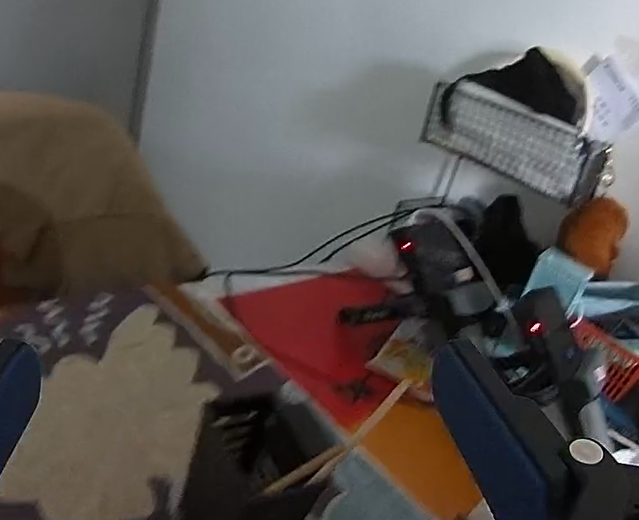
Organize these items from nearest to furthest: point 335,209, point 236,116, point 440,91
point 440,91, point 335,209, point 236,116

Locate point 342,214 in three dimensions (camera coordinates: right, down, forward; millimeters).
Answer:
(50, -96, 1101)

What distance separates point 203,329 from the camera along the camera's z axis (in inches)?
20.85

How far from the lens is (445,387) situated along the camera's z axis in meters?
0.115

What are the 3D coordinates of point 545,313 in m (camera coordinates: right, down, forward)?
(0.228, 0.058, 0.477)

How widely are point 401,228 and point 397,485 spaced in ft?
0.903

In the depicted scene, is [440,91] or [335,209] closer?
[440,91]

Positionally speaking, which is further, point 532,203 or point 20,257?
point 532,203

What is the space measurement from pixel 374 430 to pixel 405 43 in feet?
2.373

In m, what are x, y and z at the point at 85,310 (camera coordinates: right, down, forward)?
(-0.244, 0.059, 0.497)

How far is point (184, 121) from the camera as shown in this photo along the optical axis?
59.16 inches

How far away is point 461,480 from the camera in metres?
0.439

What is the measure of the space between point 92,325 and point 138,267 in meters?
0.148

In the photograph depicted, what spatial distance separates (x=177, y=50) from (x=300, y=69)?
0.592 metres

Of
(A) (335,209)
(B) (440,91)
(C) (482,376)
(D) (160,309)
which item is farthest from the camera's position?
(A) (335,209)

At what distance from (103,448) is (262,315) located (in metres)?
0.269

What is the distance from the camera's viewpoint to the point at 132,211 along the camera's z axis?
2.014ft

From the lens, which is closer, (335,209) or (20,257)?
(20,257)

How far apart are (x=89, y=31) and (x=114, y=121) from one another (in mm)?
1080

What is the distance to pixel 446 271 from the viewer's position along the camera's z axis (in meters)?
0.568

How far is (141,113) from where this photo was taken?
1709 millimetres

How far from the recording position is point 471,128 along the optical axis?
26.98 inches

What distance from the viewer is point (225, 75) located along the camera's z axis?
1320mm
